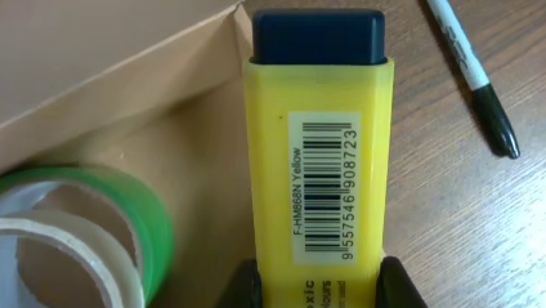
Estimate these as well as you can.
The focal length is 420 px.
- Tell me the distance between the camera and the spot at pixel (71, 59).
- I'd say 6.7 inches.
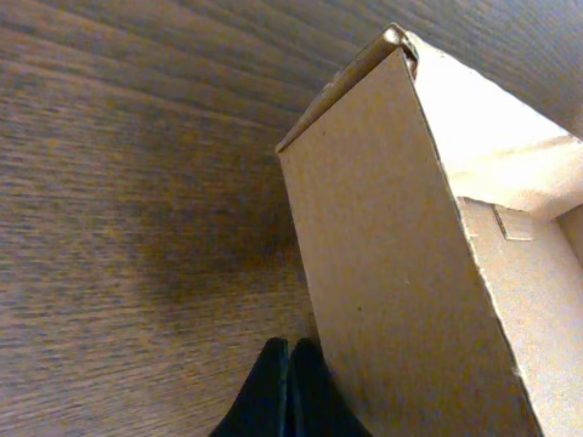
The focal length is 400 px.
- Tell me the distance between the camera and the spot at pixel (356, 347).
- I'd say 3.2 inches.
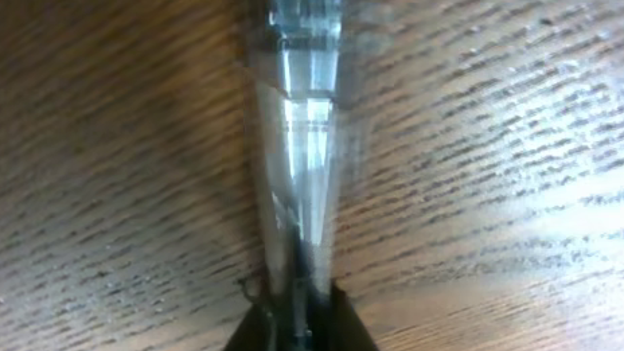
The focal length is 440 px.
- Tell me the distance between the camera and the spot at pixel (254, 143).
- I'd say 2.9 inches.
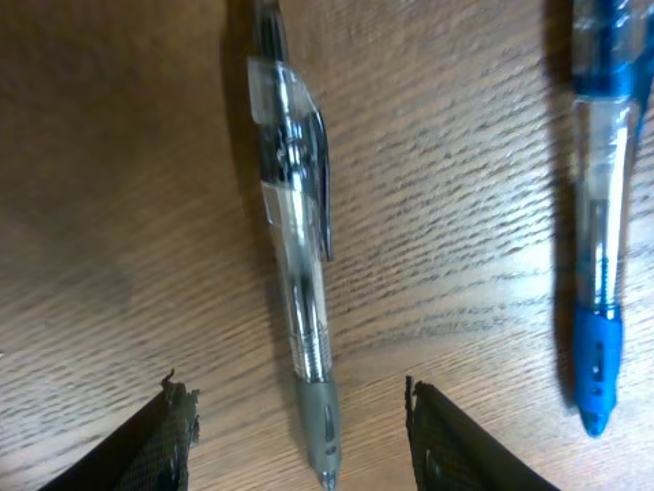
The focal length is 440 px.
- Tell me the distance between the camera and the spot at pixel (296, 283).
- I'd say 4.2 inches.
